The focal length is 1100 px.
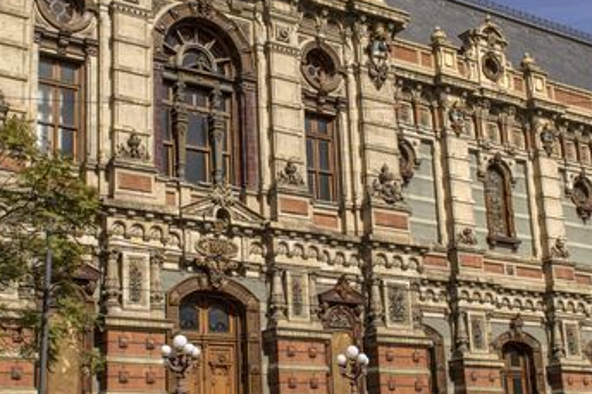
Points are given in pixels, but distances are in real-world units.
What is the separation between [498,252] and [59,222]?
867 inches

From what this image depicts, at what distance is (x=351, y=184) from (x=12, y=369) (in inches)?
479

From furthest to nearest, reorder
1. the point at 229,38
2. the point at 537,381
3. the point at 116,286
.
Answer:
the point at 537,381 > the point at 229,38 > the point at 116,286

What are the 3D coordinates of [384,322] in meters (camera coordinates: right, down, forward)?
(2.56, 3.63, 31.59)

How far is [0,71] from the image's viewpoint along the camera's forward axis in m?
26.8

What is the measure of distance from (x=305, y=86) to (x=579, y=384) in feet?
49.2

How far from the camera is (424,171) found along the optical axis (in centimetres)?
3826

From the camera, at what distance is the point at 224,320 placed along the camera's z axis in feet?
95.9

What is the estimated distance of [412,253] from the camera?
3301cm

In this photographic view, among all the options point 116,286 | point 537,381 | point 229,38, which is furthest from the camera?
point 537,381

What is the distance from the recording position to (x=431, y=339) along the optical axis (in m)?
35.5

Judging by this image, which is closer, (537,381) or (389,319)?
(389,319)

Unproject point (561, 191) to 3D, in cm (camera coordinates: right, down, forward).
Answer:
(1025, -20, 4218)

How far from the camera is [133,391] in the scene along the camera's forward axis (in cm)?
2628

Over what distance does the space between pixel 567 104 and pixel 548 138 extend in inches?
93.5

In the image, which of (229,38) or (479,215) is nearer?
(229,38)

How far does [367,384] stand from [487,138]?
42.7ft

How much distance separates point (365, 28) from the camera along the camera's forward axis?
114ft

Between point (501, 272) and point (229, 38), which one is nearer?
point (229, 38)

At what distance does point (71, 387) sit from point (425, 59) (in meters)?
19.7

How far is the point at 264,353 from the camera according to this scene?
29.3m

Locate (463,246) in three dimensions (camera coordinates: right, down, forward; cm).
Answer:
(570, 170, 3715)

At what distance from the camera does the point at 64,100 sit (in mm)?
28509
